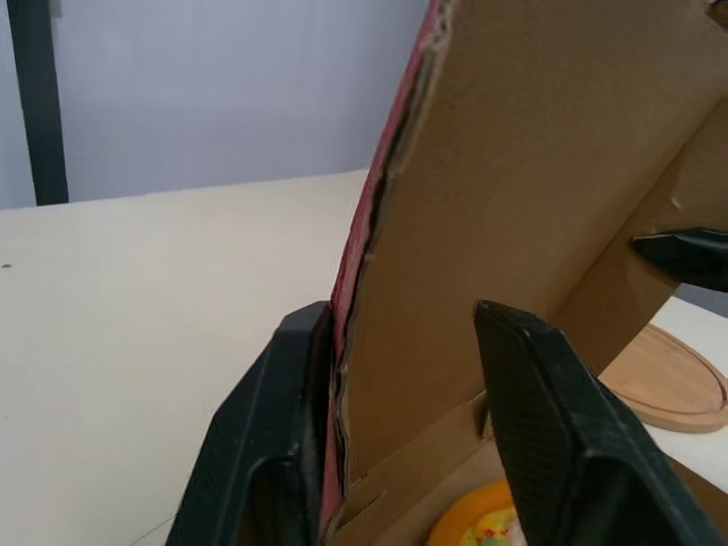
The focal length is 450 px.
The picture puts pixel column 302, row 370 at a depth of seven centimetres.
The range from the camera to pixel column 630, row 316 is twenty-three centimetres.
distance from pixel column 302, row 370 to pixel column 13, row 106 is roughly sixty-eight centimetres
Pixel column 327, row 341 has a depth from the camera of eight centimetres.
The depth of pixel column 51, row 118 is fifty-six centimetres.
